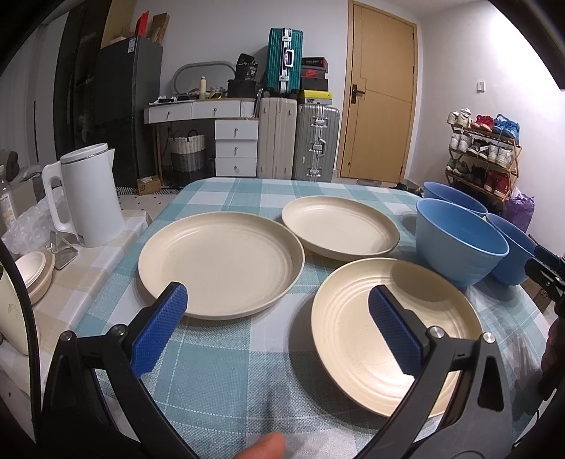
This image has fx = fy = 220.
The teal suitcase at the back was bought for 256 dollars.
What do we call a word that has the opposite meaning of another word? It is called an antonym.
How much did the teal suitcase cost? The teal suitcase cost 256 dollars.
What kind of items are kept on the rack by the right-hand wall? Shoes
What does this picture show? A gripper's black and blue fingers reach over a table set with cream plates and blue bowls, in a room with suitcases, a door and a shoe rack behind.
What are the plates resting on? They are resting on a table covered with a plaid cloth.
How far is the checked tablecloth at (225, 371) to the spot at (153, 66) (mm)? 2710mm
